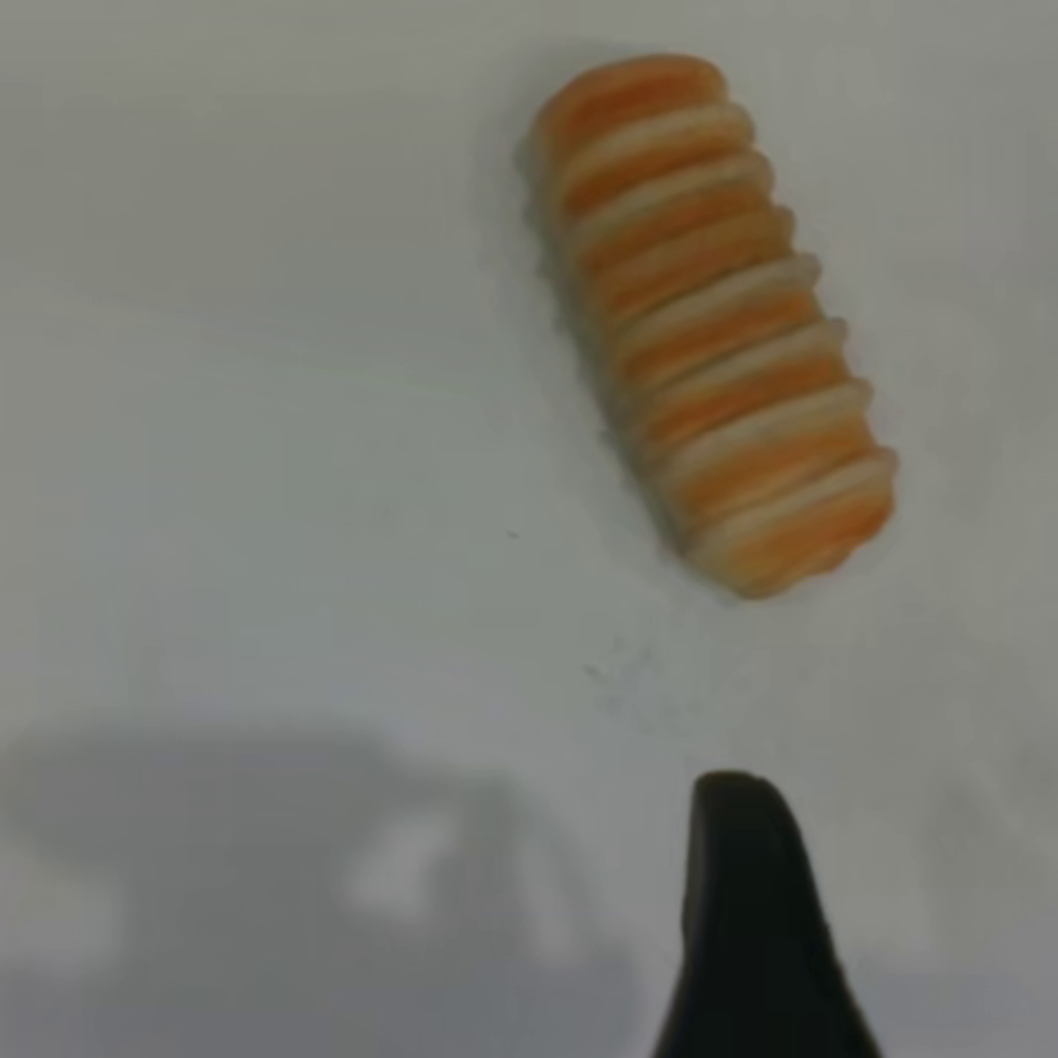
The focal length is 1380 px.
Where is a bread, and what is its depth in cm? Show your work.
Location: (734, 395)
Endpoints: (601, 69), (814, 572)
Size in the image = sqrt((814 - 601)**2 + (572 - 69)**2) = 546 px
Actual size ~ 12.3 cm
Distance from the camera = focal length * actual size / size in the image = 1380 * 12.3 / 546 = 31.1 cm
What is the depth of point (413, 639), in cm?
32.5
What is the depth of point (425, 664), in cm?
32.4
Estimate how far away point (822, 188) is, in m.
0.37
